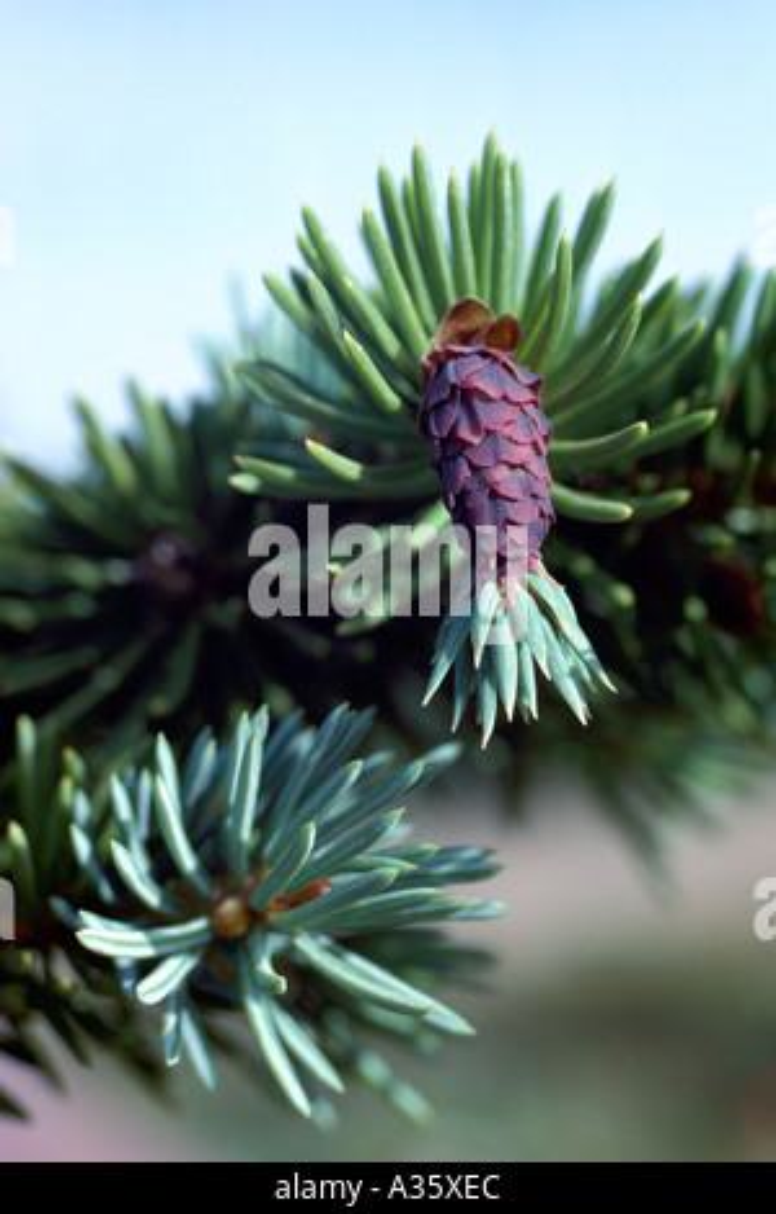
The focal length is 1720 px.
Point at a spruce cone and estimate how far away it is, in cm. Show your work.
Location: (490, 438)
Edge pixels: (461, 301), (513, 586)
Span in pixels = √((513 − 461)² + (586 − 301)²) = 290 px
Actual span ≈ 3.0 cm
Distance from the camera = focal length × actual span ÷ span in pixels = 1720 × 3.0 ÷ 290 = 17.8 cm
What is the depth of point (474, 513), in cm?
17.5
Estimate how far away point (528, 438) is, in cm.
18.0
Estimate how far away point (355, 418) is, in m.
0.198
